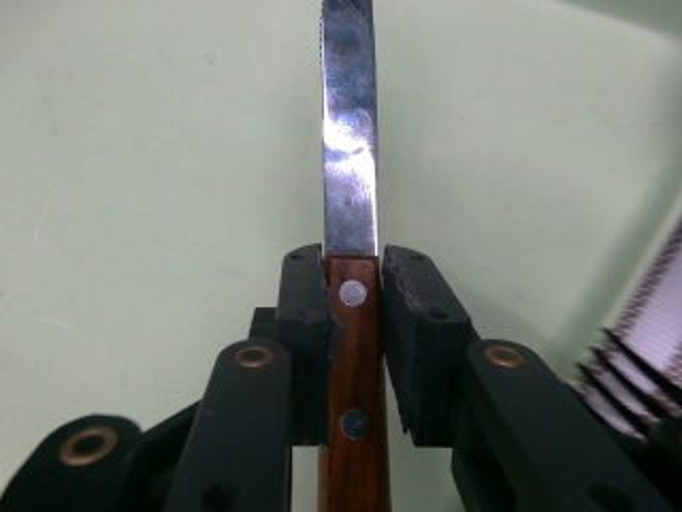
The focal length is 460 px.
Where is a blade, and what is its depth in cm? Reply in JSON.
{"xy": [348, 35], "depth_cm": 10.0}
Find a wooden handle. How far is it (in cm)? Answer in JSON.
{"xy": [354, 481], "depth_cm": 8.2}
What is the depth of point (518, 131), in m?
0.148
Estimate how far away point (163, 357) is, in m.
0.149
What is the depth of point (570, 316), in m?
0.123
